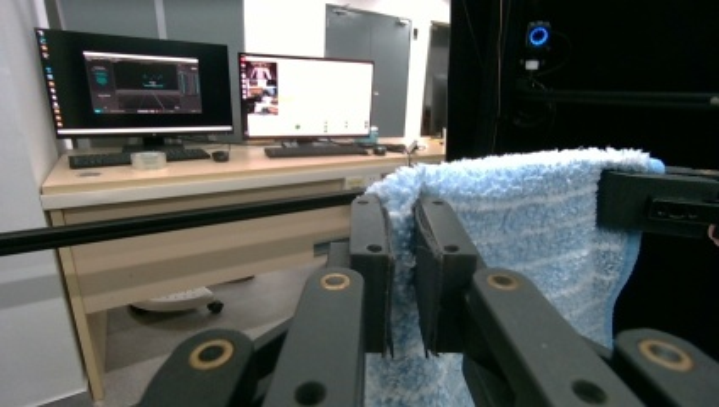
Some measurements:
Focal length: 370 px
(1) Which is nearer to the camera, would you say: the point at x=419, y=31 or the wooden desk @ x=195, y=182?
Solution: the wooden desk @ x=195, y=182
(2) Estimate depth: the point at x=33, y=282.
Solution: 100.9 cm
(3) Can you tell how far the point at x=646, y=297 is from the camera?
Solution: 108.3 cm
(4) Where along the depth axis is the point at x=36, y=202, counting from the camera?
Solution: 96.2 cm
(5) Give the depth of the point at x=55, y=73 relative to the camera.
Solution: 123.4 cm
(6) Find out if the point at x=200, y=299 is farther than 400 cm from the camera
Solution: no
